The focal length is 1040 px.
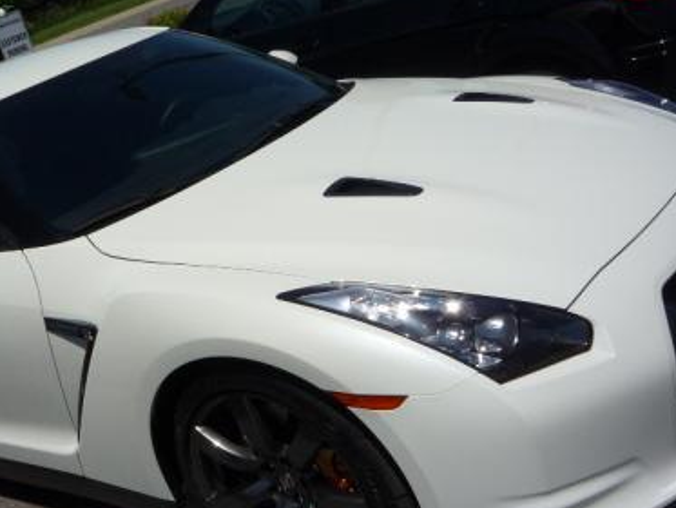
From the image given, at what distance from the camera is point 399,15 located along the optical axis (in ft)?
17.9

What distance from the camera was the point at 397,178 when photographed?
293cm

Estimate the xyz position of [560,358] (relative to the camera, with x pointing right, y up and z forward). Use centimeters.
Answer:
(47, -22, 229)

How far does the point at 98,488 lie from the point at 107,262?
0.70m

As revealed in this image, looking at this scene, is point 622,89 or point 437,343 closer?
point 437,343

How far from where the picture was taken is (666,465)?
239 cm

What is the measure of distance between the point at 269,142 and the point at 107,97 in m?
0.62

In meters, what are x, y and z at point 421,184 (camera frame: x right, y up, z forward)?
(0.23, 0.19, 2.88)

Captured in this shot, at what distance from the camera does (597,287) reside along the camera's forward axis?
7.86ft

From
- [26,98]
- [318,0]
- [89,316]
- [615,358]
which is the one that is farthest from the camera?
[318,0]

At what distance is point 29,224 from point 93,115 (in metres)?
0.58

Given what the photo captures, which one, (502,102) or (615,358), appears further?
(502,102)

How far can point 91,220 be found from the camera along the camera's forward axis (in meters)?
3.01

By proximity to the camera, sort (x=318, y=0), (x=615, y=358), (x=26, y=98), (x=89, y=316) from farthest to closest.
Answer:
(x=318, y=0), (x=26, y=98), (x=89, y=316), (x=615, y=358)

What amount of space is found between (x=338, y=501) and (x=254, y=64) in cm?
203

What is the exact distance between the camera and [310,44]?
574 centimetres

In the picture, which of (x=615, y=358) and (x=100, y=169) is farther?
(x=100, y=169)

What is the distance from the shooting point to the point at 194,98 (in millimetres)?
3652

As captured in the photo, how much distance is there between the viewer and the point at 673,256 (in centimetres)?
255

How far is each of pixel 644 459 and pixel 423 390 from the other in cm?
52

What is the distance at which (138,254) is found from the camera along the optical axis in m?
2.78

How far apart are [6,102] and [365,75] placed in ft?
8.35

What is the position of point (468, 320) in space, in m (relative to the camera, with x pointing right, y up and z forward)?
(0.29, -0.15, 2.34)
